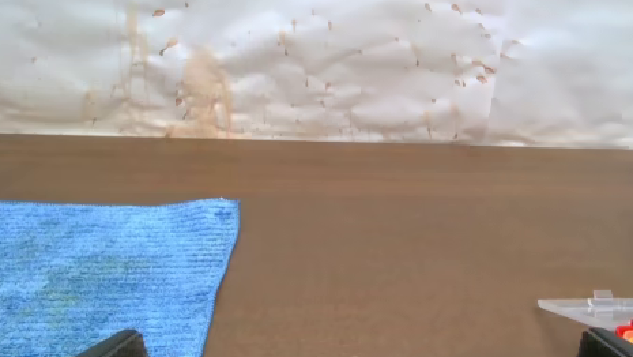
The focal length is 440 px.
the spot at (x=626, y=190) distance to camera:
52.5 cm
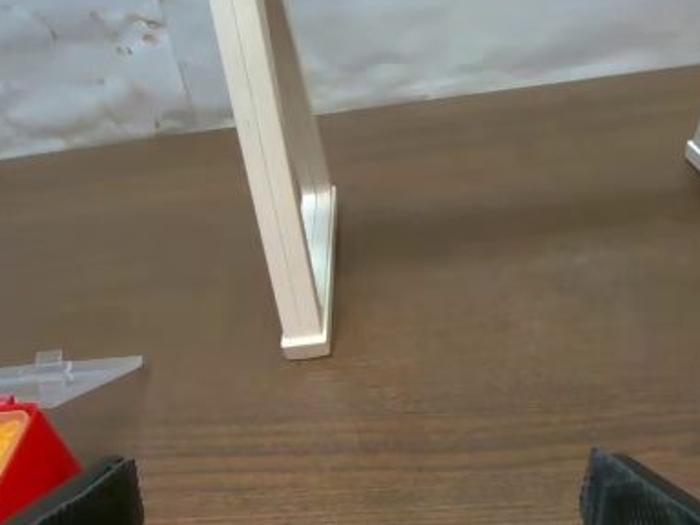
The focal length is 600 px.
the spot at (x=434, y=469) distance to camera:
26.5 cm
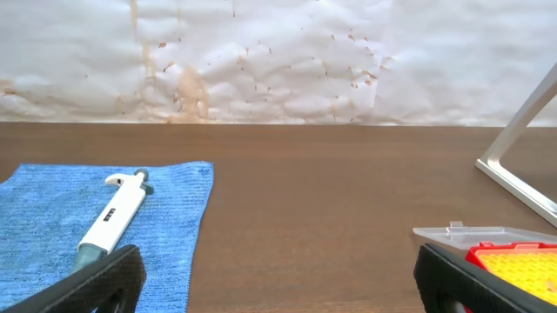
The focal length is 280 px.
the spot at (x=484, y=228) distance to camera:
35.8 cm
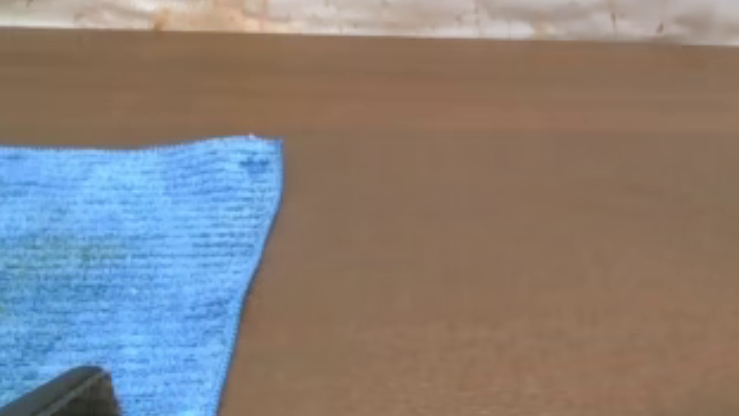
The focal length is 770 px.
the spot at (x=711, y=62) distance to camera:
57.6 cm
